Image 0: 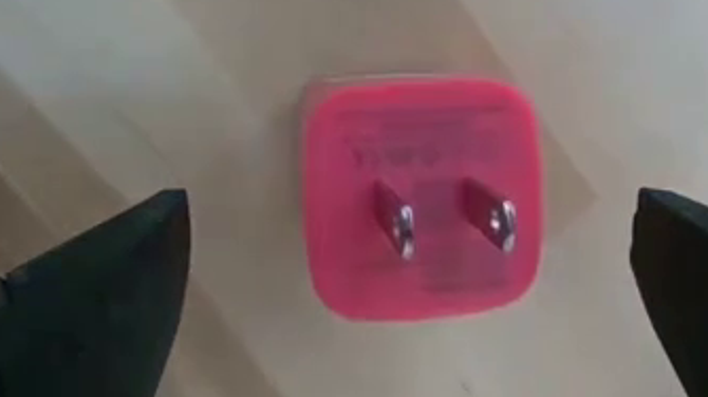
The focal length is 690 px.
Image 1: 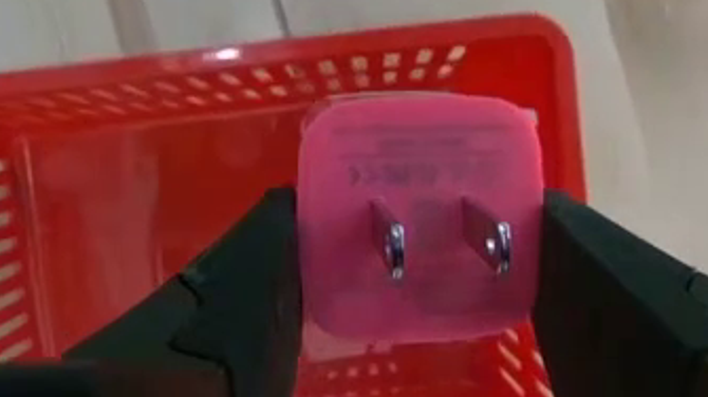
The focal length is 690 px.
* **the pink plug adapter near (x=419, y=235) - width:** 0.03 meters
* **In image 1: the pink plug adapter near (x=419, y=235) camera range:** 0.09 meters
